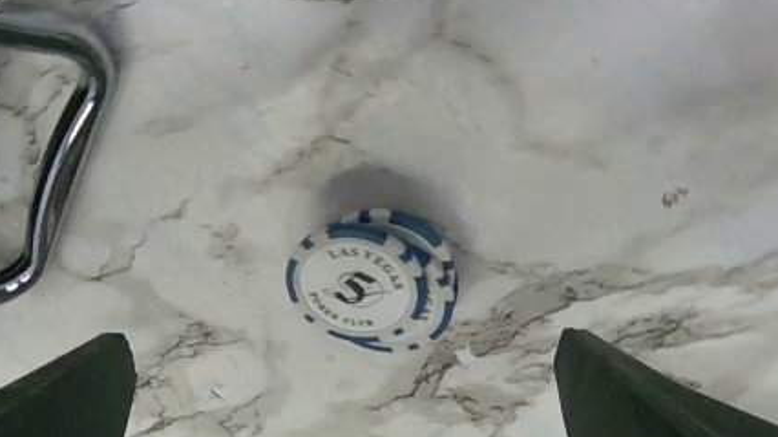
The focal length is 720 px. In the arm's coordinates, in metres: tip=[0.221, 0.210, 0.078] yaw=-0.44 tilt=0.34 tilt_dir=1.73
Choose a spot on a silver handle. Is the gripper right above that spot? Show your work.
Silver handle: pixel (63, 165)
Going straight down, the gripper lands at: (390, 218)
Gap right in the picture ≈ -0.096 m
Gap up in the picture ≈ 0.008 m
Picture right, in the arm's axes = (cos(yaw), sin(yaw)) = (cos(-0.44), sin(-0.44)) = (0.905, -0.426)
Picture up, in the arm's axes = (-sin(yaw), cos(yaw)) = (0.426, 0.905)
Move = gap right × picture right + gap up × picture up = -0.096 × (0.905, -0.426) + 0.008 × (0.426, 0.905) = (-0.083, 0.048) m
Goal = tip + move = (0.221, 0.210) + (-0.083, 0.048) = (0.138, 0.258) m
Distance to move = √((-0.083)² + 0.048²) = 0.096 m
Lined up (within 0.02 m)? 0.096 ≥ 0.02, so no
